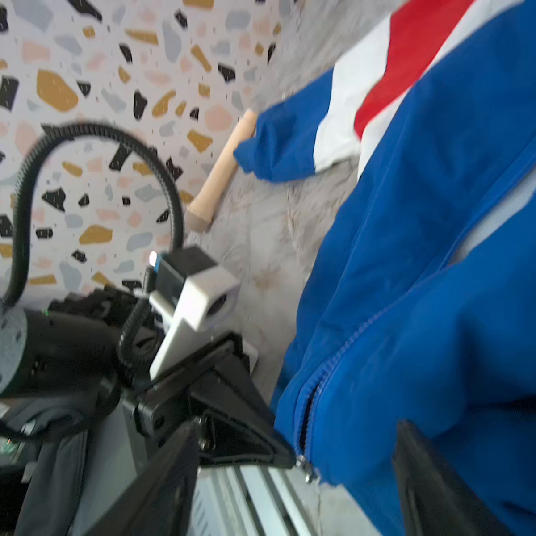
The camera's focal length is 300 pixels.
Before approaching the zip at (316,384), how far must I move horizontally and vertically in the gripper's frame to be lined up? To line the gripper up with the zip at (316,384) in its own frame, it should move 0.013 m right and 0.047 m down.
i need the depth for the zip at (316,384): The camera is 0.172 m from the zip at (316,384).
